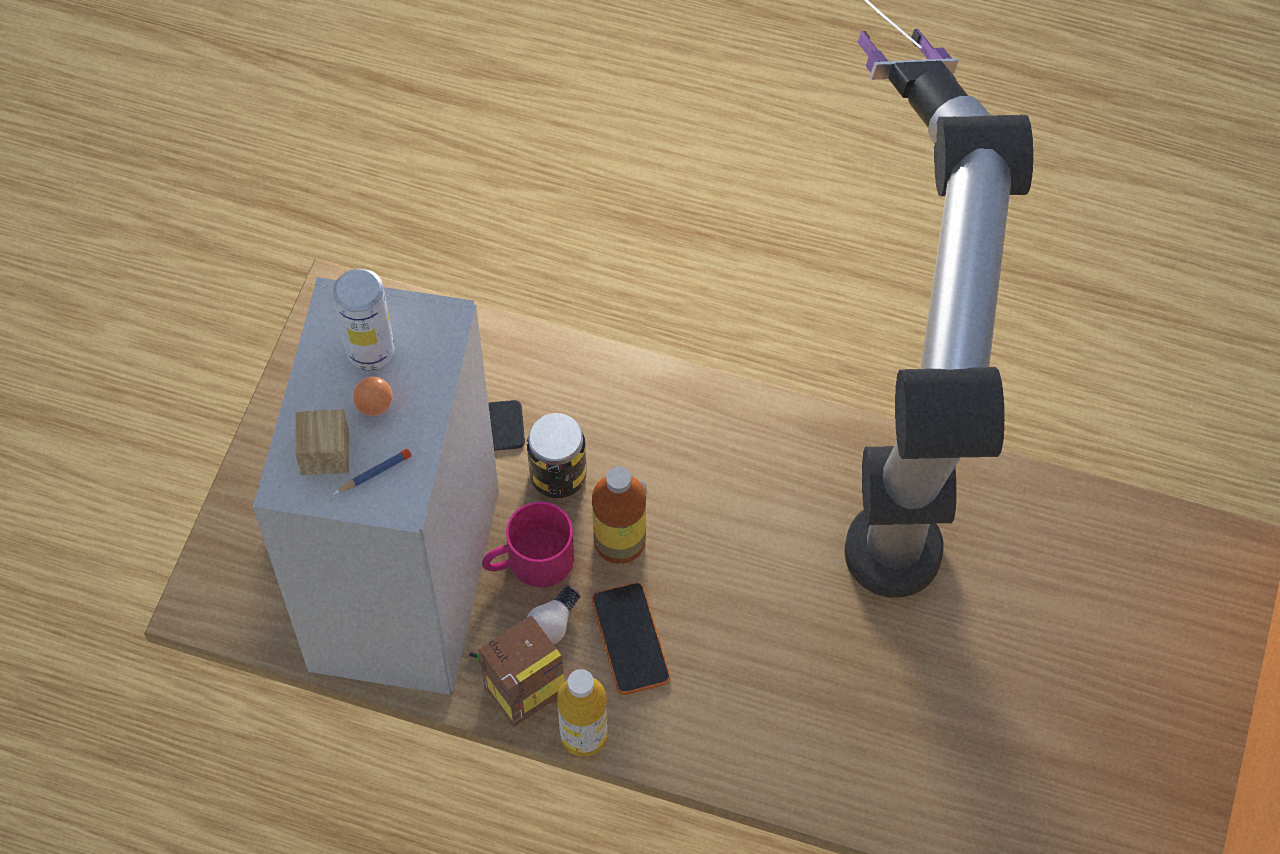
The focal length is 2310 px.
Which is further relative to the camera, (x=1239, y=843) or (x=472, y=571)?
(x=472, y=571)

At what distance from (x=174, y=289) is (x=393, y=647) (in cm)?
148.4

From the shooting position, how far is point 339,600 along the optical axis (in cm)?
264.9

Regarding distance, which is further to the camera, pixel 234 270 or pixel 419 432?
pixel 234 270

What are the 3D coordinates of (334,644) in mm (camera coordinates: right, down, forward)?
(-367, 261, 2775)

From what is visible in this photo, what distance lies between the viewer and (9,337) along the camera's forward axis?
4.000 m

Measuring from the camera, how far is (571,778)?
3.623 metres

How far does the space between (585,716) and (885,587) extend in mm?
436

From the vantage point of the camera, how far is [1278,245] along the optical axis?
408.7cm

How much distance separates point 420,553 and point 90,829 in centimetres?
134.5

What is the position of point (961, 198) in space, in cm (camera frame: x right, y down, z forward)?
(36.3, -25.8, 261.2)

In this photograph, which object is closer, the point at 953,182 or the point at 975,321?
the point at 975,321

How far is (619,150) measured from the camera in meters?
4.183

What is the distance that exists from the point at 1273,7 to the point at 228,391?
2.062 metres

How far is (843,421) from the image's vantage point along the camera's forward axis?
3.038 m

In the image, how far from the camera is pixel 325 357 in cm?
254.7

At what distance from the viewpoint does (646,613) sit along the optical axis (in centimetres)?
290.0
